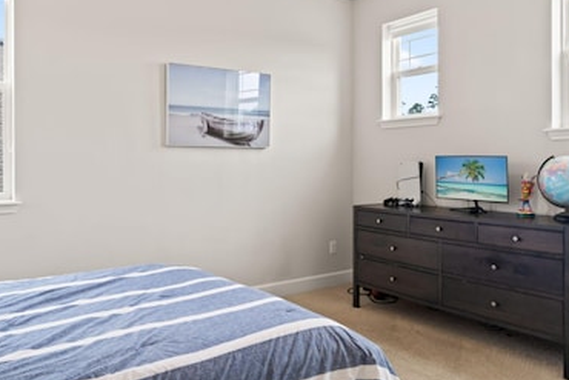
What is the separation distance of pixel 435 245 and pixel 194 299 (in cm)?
202

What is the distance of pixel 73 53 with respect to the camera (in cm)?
312

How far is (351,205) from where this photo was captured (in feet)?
15.4

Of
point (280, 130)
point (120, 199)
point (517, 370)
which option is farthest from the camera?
point (280, 130)

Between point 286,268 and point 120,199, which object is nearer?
point 120,199

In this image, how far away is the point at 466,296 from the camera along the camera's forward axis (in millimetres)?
3195

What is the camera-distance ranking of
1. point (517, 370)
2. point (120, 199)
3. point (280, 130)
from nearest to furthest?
point (517, 370) < point (120, 199) < point (280, 130)

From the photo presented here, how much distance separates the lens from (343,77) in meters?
4.57

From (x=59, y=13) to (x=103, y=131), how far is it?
2.68ft

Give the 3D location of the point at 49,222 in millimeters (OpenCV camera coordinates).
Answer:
(-1524, 206, 3106)

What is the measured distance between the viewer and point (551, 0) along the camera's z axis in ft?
10.3

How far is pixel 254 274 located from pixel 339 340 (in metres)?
2.50

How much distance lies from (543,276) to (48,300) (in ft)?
8.28

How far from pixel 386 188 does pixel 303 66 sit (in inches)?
51.3

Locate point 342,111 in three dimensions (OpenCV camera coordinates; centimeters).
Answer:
(54, -75, 459)

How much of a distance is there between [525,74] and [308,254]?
224 cm

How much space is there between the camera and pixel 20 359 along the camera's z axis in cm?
130

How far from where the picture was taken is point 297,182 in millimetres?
4306

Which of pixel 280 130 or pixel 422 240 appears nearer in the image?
pixel 422 240

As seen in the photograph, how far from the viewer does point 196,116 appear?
3.67 m

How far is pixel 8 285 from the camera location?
2.03 m

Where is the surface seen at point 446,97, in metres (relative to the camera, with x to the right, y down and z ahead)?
(1.26, -0.73, 3.82)
